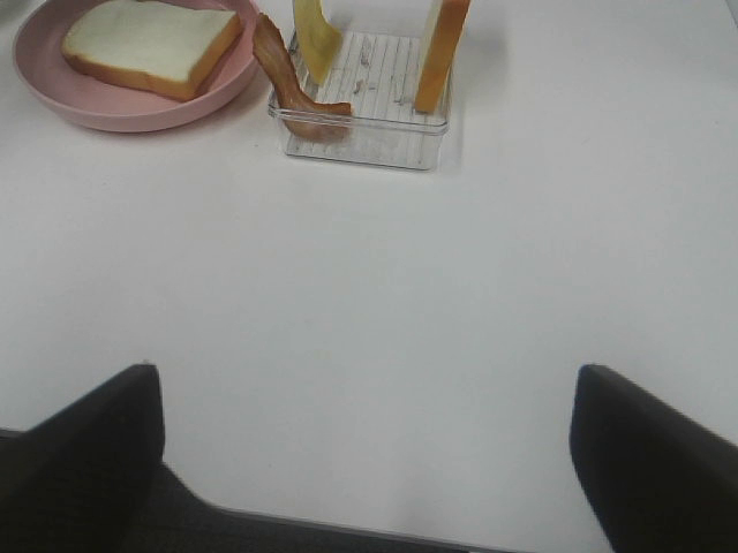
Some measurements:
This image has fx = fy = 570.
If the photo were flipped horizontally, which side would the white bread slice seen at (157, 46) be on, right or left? right
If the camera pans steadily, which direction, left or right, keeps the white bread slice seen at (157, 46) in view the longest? left
